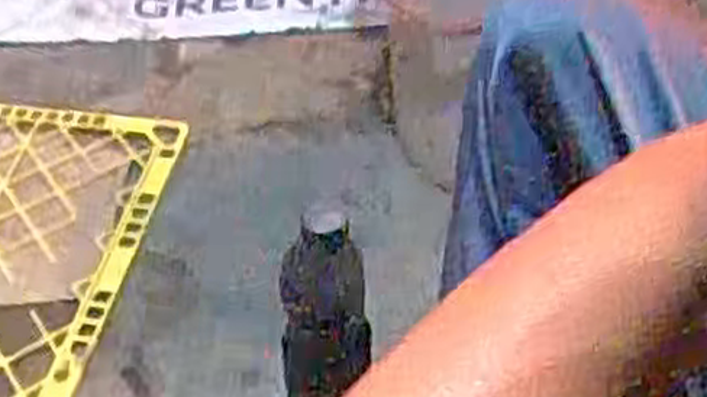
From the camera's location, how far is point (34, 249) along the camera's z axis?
1.07 metres

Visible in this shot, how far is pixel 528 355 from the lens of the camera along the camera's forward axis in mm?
334

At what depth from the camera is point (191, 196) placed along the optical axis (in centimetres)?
112.6

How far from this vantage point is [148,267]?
3.472ft

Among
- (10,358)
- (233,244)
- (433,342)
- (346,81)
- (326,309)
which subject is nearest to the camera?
(433,342)

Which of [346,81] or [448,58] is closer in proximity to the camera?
[448,58]

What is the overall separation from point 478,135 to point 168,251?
1.792 feet

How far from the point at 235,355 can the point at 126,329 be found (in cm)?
9.9

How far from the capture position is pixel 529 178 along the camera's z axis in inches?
24.47

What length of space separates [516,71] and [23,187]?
0.68 metres

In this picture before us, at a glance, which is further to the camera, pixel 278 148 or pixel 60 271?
pixel 278 148

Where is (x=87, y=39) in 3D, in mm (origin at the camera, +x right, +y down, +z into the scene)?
(-312, -187, 1322)

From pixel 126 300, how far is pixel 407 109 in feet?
1.02

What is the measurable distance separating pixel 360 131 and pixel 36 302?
1.304 ft

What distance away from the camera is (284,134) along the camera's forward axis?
1221 mm

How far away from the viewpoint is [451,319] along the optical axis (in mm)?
349

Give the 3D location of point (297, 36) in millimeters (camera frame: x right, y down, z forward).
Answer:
(-66, -190, 1342)

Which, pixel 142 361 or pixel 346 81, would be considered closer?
pixel 142 361

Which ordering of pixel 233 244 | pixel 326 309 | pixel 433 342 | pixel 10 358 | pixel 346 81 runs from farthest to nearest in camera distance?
1. pixel 346 81
2. pixel 233 244
3. pixel 10 358
4. pixel 326 309
5. pixel 433 342

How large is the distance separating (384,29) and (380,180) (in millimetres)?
219

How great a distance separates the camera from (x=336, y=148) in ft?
3.92

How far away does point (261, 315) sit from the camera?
105.3 centimetres

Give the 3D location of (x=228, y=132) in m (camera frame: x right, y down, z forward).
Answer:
(-0.137, -0.072, 1.240)
